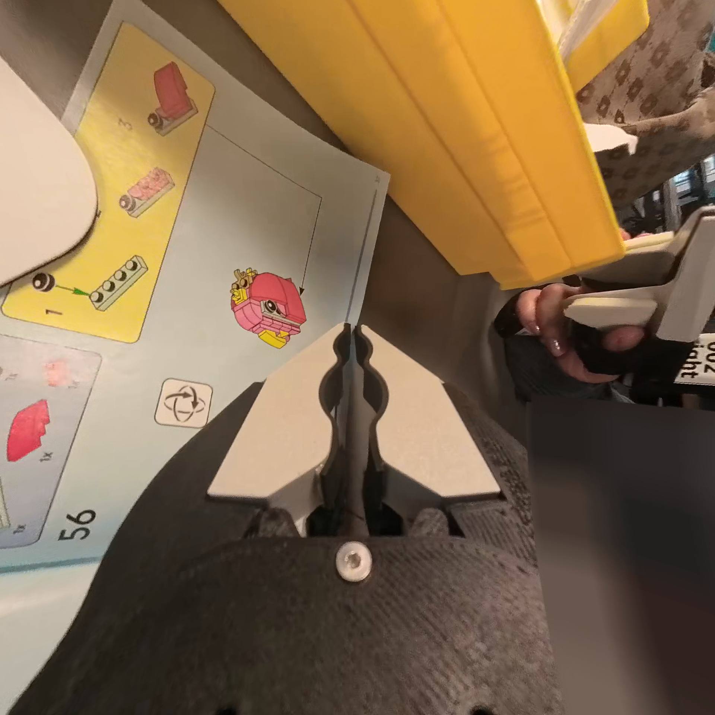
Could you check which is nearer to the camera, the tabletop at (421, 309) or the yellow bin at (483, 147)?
The yellow bin
